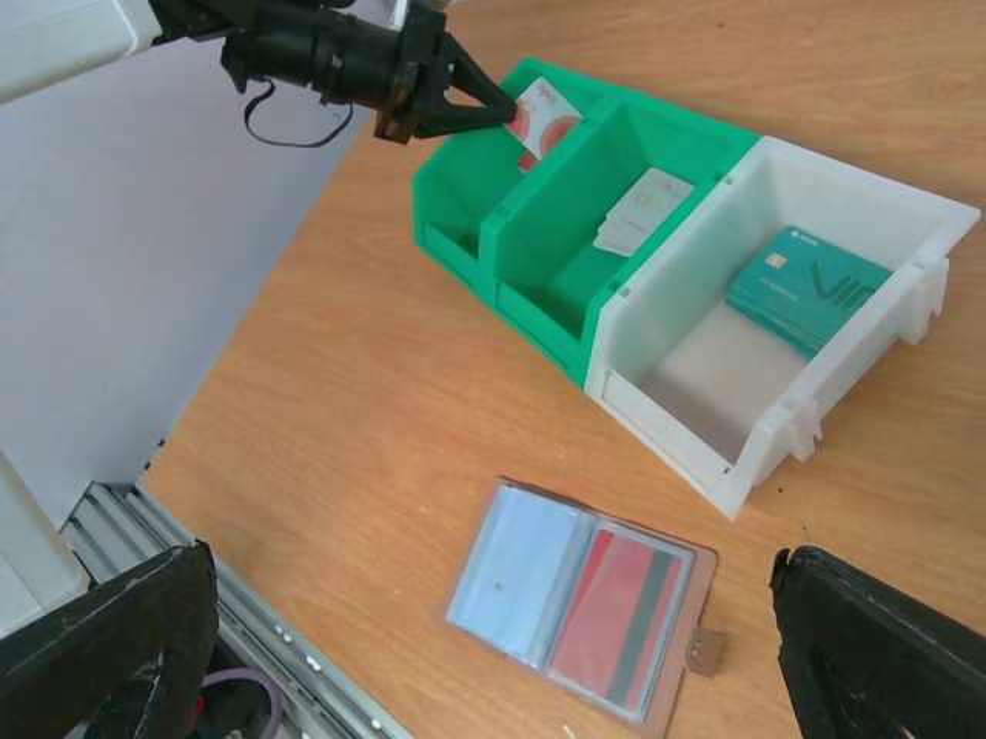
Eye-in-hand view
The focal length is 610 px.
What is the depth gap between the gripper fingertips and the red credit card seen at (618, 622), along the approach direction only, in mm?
About 172 millimetres
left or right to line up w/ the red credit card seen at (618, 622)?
Right
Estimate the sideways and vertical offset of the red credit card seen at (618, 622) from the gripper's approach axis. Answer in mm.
71 millimetres right, 207 millimetres down
